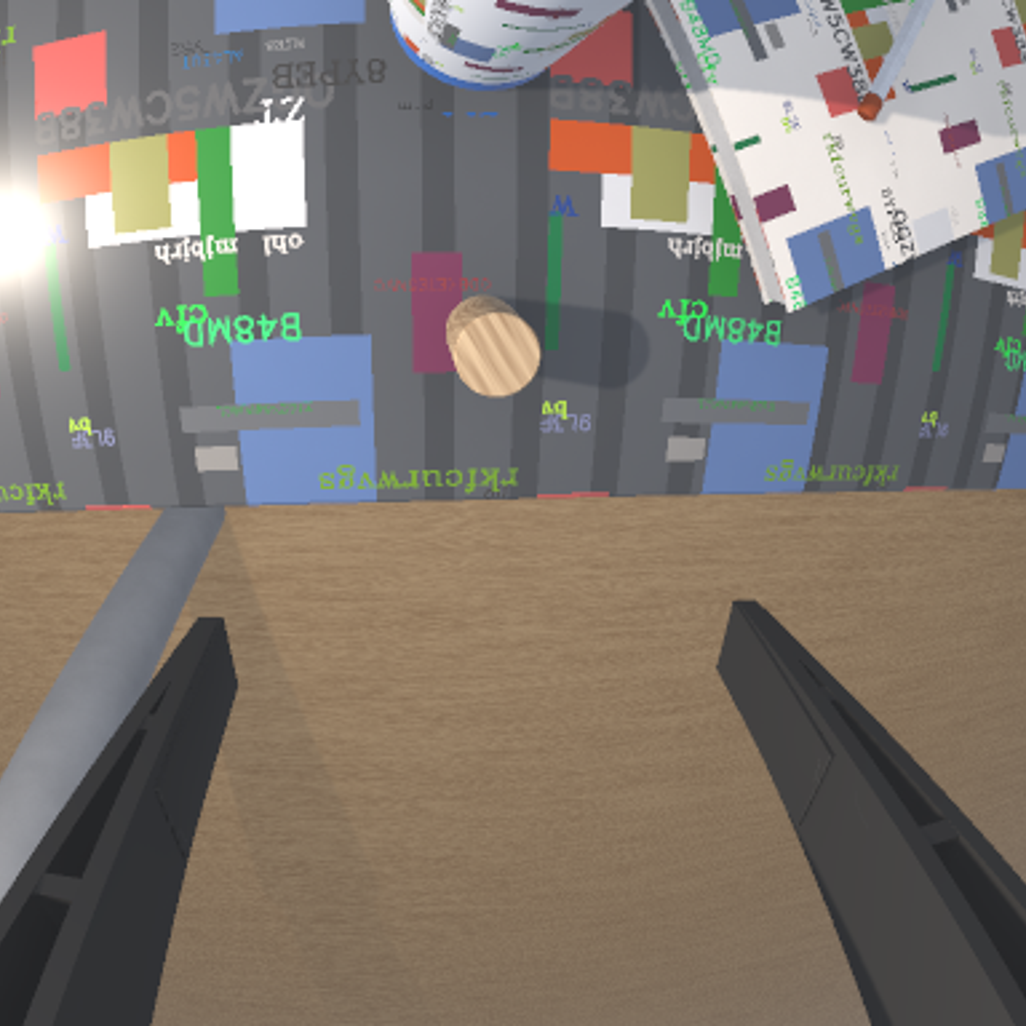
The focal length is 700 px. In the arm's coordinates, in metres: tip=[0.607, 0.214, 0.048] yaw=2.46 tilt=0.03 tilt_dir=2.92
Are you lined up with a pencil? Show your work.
Pencil: at (893, 60)
Spot straight below the gripper: (439, 414)
Gap right in the image ~ 0.158 m
Gap up in the image ~ 0.141 m
Image right, in the arm's axes = (cos(yaw), sin(yaw)) = (cos(2.46), sin(2.46)) = (-0.777, 0.630)
Image up, in the arm's axes = (-sin(yaw), cos(yaw)) = (-0.630, -0.777)
Move = gap right * image right + gap up * image up = 0.158 * (-0.777, 0.630) + 0.141 * (-0.630, -0.777) = (-0.212, -0.010) m
Target = tip + move = (0.607, 0.214) + (-0.212, -0.010) = (0.395, 0.204) m
Length of the move = sqrt((-0.212)**2 + (-0.010)**2) = 0.212 m
Lined up (within 0.02 m)? 0.212 >= 0.02, so no
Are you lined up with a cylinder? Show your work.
Cylinder: at (492, 346)
Spot straight below the gripper: (439, 414)
Gap right in the image ~ 0.013 m
Gap up in the image ~ 0.033 m
Image right, in the arm's axes = (cos(yaw), sin(yaw)) = (cos(2.46), sin(2.46)) = (-0.777, 0.630)
Image up, in the arm's axes = (-sin(yaw), cos(yaw)) = (-0.630, -0.777)
Move = gap right * image right + gap up * image up = 0.013 * (-0.777, 0.630) + 0.033 * (-0.630, -0.777) = (-0.031, -0.017) m
Target = tip + move = (0.607, 0.214) + (-0.031, -0.017) = (0.576, 0.197) m
Length of the move = sqrt((-0.031)**2 + (-0.017)**2) = 0.035 m
Lined up (within 0.02 m)? 0.035 >= 0.02, so no
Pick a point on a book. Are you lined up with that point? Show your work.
Book: at (928, 145)
Spot straight below the gripper: (439, 414)
Gap right in the image ~ 0.181 m
Gap up in the image ~ 0.113 m
Image right, in the arm's axes = (cos(yaw), sin(yaw)) = (cos(2.46), sin(2.46)) = (-0.777, 0.630)
Image up, in the arm's axes = (-sin(yaw), cos(yaw)) = (-0.630, -0.777)
Move = gap right * image right + gap up * image up = 0.181 * (-0.777, 0.630) + 0.113 * (-0.630, -0.777) = (-0.212, 0.026) m
Target = tip + move = (0.607, 0.214) + (-0.212, 0.026) = (0.395, 0.240) m
Length of the move = sqrt((-0.212)**2 + 0.026**2) = 0.214 m
Lined up (within 0.02 m)? 0.214 >= 0.02, so no
